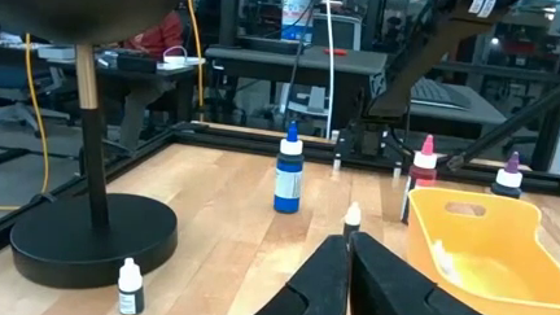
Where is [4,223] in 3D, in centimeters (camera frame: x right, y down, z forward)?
(-28.2, 6.8, 44.7)

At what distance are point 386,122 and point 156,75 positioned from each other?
3.768ft

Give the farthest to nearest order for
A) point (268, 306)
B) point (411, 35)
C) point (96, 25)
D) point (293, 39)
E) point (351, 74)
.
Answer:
1. point (293, 39)
2. point (351, 74)
3. point (411, 35)
4. point (96, 25)
5. point (268, 306)

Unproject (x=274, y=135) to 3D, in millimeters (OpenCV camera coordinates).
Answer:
(-10, -43, 838)

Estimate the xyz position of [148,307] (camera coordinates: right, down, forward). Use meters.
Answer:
(-0.111, 0.127, 0.357)

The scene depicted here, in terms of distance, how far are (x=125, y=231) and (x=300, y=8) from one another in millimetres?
1034

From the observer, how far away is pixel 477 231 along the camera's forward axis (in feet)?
1.458

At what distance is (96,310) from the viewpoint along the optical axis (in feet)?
1.150

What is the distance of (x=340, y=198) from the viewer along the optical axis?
0.614 meters

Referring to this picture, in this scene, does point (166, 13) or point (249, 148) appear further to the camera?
point (249, 148)

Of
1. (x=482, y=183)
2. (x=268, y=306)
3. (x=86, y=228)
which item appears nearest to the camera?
(x=268, y=306)

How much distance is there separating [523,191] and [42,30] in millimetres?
721

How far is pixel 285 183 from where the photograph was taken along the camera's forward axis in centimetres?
53.4

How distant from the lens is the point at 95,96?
39.3 centimetres

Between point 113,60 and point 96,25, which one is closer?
point 96,25

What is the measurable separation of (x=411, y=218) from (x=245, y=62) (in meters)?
0.745

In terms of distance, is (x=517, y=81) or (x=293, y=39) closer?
(x=293, y=39)

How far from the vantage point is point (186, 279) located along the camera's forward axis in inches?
15.68

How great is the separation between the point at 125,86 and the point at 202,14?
63.6 cm

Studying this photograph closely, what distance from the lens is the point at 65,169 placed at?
7.478 ft

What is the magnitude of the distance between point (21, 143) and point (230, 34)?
2.030 metres

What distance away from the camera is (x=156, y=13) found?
34.6cm

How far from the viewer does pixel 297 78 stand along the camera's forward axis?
106.2 centimetres
